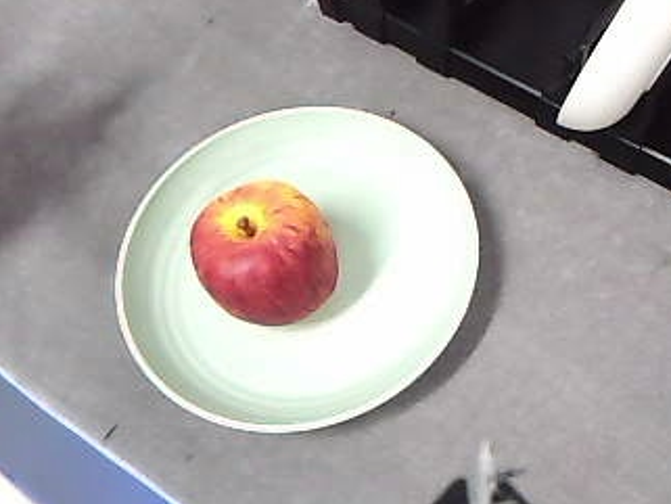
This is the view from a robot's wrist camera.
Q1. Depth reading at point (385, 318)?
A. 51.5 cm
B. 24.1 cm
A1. A

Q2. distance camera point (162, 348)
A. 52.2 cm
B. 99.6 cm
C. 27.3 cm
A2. A

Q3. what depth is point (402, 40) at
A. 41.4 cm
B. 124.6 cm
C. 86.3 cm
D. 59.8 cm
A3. D

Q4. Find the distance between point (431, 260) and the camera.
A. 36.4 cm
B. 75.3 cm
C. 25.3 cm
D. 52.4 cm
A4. D

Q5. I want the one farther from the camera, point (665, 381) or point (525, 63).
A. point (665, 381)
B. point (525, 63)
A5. B

